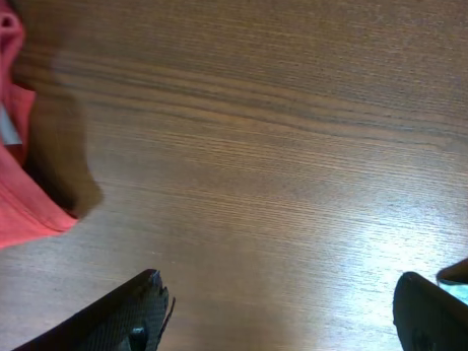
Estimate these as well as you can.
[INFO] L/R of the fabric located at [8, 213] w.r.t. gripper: left
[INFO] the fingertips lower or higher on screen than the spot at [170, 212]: lower
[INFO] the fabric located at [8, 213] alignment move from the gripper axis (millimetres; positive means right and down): -223, 74
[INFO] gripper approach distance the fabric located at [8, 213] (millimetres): 154
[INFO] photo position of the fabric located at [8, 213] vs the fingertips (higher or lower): higher
